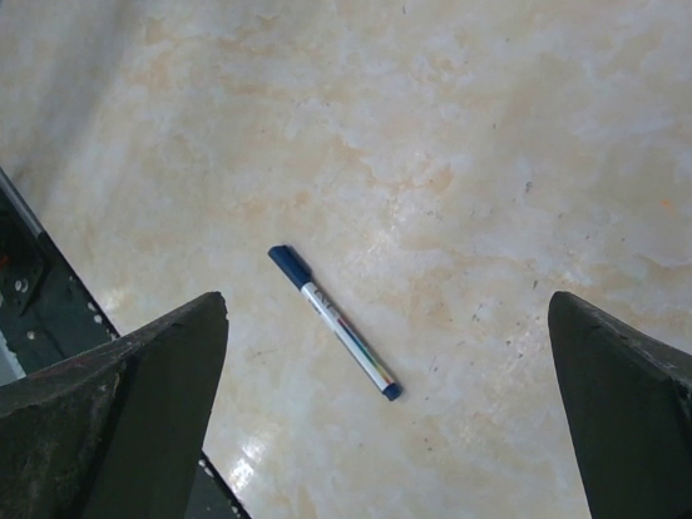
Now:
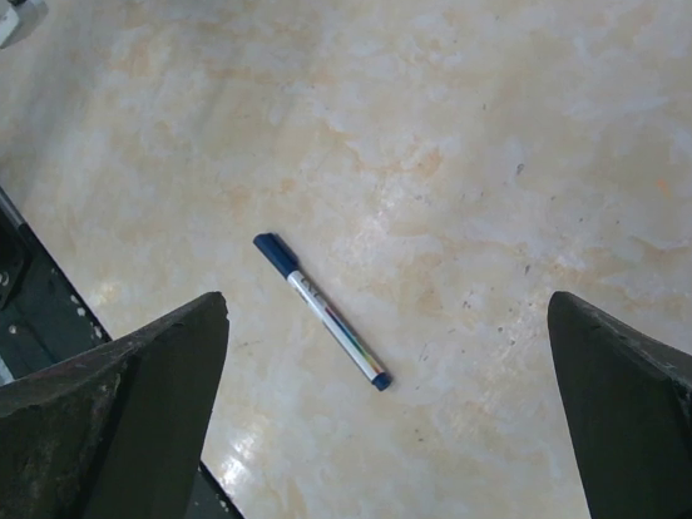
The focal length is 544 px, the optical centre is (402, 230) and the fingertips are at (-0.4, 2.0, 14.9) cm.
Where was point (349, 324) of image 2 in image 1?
[361, 335]
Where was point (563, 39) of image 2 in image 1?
[571, 62]
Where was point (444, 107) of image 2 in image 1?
[455, 125]
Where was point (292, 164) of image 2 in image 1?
[307, 179]
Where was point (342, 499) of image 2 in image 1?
[352, 506]
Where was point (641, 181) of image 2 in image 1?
[646, 200]
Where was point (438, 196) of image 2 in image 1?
[448, 211]
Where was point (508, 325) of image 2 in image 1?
[516, 338]
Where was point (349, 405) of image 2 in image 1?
[359, 414]
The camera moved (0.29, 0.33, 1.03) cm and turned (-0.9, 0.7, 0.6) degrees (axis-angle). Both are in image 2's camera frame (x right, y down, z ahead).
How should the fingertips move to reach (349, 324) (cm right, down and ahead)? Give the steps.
Same point in image 1: (361, 335)
Lens distortion: small
Without the rotation = (361, 335) rotated by (0.9, -0.7, -0.6) degrees = (355, 327)
Disparity in x = 355 - 349 = 6 px, too small to triangulate
Depth ≈ 35.1 cm
Right of the camera = (x - centre x) × depth / focal length = (349 - 402) × 35.1 / 544 = -3.4 cm
Down from the camera = (y - centre y) × depth / focal length = (324 - 230) × 35.1 / 544 = 6.1 cm
Offset = (right, down, depth) - fingertips = (-3.4, 6.1, 35.1) - (-0.4, 2.0, 14.9) = (-3.0, 4.1, 20.2) cm
Between the fingers? no
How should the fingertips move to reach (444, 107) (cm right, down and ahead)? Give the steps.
Same point in image 1: (455, 125)
Lens distortion: small
Without the rotation = (455, 125) rotated by (0.9, -0.7, -0.6) degrees = (447, 116)
Disparity in y = 116 - 107 = 9 px, too small to triangulate
Depth ≈ 33.4 cm
Right of the camera = (x - centre x) × depth / focal length = (444 - 402) × 33.4 / 544 = 2.6 cm
Down from the camera = (y - centre y) × depth / focal length = (107 - 230) × 33.4 / 544 = -7.6 cm
Offset = (right, down, depth) - fingertips = (2.6, -7.6, 33.4) - (-0.4, 2.0, 14.9) = (3.0, -9.6, 18.5) cm
Between the fingers? no
